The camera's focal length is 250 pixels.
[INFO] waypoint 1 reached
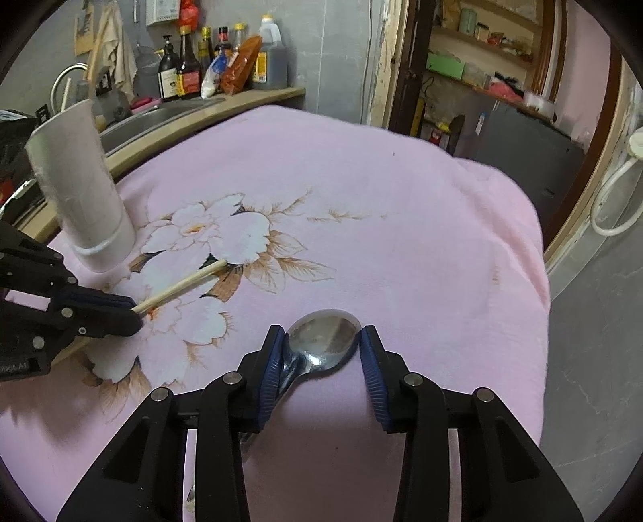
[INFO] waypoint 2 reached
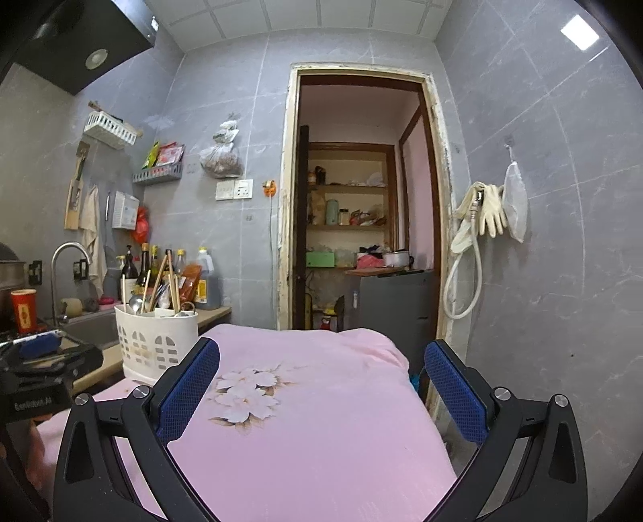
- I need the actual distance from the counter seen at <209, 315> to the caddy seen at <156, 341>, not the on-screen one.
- Roughly 555 mm in a straight line.
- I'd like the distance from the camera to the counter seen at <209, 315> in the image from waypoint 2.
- 823 mm from the camera.
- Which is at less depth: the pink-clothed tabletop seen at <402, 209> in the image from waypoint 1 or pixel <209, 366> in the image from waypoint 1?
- Pixel <209, 366> in the image from waypoint 1 is nearer.
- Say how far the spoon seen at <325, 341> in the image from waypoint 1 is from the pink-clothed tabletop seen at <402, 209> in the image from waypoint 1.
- Estimated: 140 mm.
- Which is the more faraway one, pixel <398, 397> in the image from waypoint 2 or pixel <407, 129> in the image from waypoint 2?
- Pixel <407, 129> in the image from waypoint 2 lies farther out.
